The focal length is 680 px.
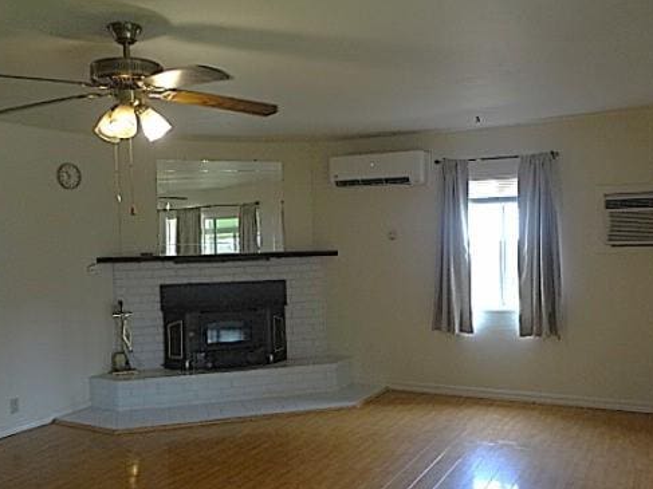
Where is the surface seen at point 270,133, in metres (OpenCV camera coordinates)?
(-0.50, -0.98, 6.04)

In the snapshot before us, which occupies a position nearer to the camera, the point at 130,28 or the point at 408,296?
the point at 130,28

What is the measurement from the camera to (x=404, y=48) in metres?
3.43

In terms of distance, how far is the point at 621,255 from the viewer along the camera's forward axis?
527 cm

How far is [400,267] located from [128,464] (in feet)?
9.72

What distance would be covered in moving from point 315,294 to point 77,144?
2.52 meters

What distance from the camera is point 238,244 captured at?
251 inches

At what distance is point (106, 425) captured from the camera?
17.1 ft

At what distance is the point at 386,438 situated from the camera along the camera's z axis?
4771mm

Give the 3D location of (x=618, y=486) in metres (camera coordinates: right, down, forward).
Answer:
(1.63, 1.35, 3.71)

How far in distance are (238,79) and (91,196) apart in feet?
8.24

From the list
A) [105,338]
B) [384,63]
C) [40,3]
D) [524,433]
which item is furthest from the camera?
[105,338]

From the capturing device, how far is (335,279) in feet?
21.6

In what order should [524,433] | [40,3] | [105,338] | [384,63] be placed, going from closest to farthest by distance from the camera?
[40,3] → [384,63] → [524,433] → [105,338]

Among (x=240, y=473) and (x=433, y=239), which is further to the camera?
(x=433, y=239)

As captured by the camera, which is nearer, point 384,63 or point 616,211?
point 384,63

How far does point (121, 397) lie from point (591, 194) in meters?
4.18

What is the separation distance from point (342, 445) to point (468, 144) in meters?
2.85

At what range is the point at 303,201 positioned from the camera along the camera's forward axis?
6.64m

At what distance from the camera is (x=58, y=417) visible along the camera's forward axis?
5.52m

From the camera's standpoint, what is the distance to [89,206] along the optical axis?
5.90 meters

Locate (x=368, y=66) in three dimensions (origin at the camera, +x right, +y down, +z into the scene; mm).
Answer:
(230, -981, 3750)

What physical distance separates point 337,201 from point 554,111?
222 centimetres
